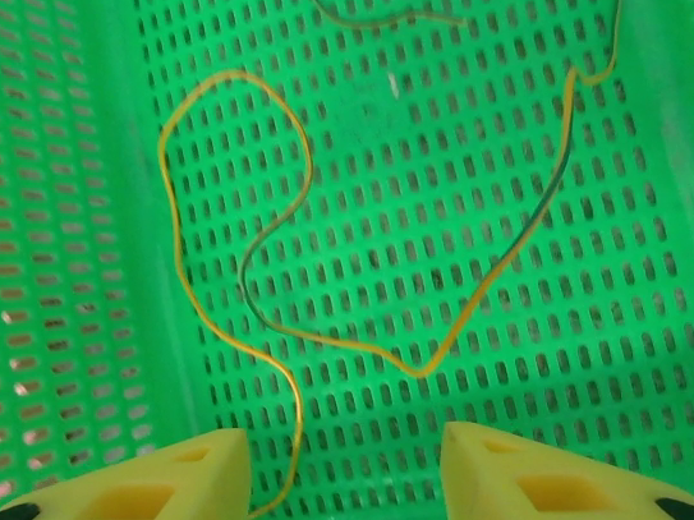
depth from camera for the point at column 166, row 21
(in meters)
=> about 0.199 m
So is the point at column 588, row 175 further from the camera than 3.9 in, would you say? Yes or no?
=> yes
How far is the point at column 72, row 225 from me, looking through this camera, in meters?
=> about 0.168 m
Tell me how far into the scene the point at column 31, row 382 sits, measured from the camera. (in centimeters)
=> about 14.4 cm
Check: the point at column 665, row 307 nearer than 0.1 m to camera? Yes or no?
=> no
